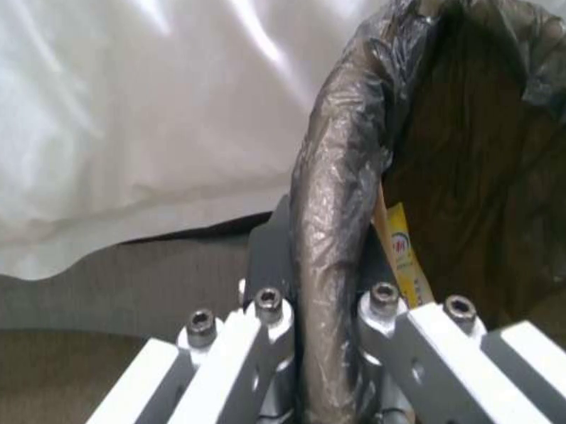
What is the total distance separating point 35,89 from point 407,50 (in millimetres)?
244

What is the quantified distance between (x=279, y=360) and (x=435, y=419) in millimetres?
40

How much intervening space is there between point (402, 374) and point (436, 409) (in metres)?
0.012

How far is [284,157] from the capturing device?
0.321m

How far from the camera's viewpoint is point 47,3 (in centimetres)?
21.4

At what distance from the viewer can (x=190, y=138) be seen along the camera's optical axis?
0.289m

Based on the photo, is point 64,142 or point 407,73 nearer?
point 407,73

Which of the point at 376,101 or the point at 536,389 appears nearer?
the point at 536,389

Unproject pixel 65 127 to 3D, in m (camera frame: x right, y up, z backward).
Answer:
(-0.164, 0.048, -0.255)

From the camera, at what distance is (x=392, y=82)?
0.130 meters

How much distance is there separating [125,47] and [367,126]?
194 millimetres

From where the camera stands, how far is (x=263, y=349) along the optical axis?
91mm

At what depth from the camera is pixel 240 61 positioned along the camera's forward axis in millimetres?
262

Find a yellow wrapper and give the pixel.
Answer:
[406,258]

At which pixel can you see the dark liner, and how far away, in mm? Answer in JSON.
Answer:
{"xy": [333, 231], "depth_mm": 108}

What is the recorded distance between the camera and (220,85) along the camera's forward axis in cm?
26.8

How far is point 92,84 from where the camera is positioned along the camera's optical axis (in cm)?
24.5

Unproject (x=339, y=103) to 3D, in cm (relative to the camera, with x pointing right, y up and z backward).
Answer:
(2.0, 2.9, -12.2)

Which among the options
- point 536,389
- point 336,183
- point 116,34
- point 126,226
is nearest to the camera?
point 536,389
